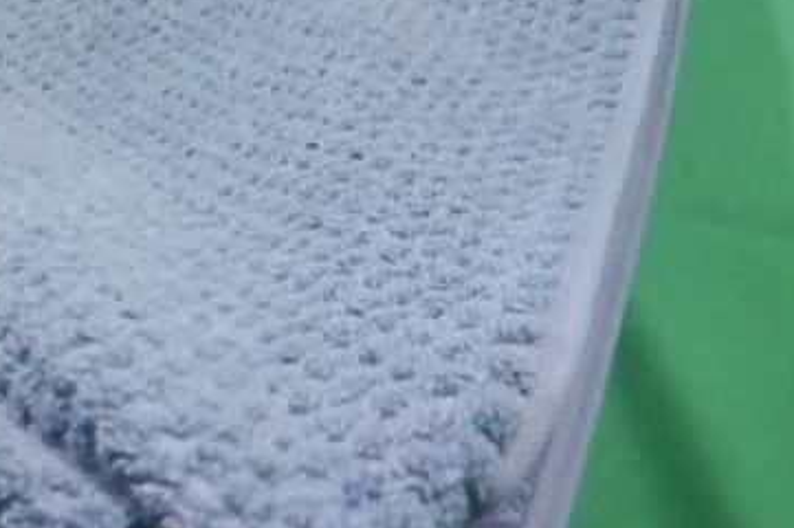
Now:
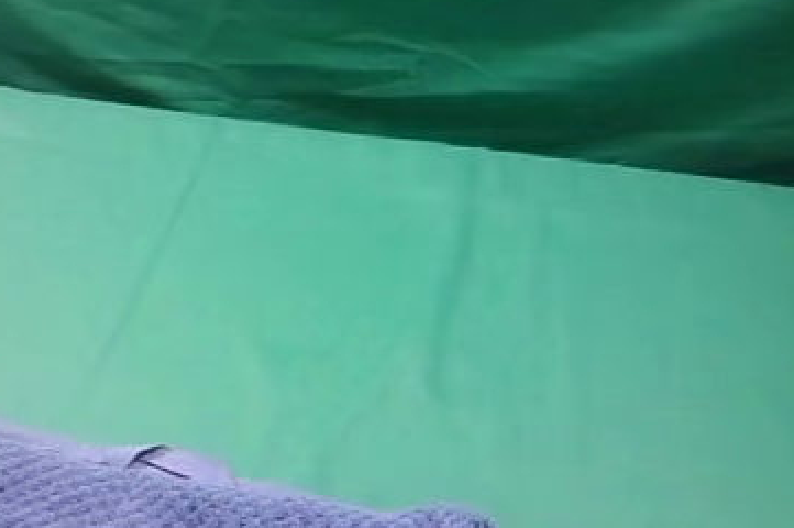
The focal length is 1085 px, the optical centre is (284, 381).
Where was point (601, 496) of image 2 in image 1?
out of view
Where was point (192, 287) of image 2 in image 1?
out of view
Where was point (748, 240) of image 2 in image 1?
out of view
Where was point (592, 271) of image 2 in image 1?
out of view
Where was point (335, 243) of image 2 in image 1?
out of view
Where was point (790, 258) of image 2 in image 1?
out of view
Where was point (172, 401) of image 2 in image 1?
out of view
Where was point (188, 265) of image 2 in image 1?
out of view
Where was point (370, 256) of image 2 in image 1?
out of view
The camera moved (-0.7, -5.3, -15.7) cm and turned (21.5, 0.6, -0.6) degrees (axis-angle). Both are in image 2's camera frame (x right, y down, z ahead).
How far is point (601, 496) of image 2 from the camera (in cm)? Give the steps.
Same point in image 1: out of view, so can't triangulate
Estimated depth ~ 52.7 cm
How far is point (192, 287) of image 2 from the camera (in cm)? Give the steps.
Same point in image 1: out of view, so can't triangulate
Estimated depth ~ 64.3 cm
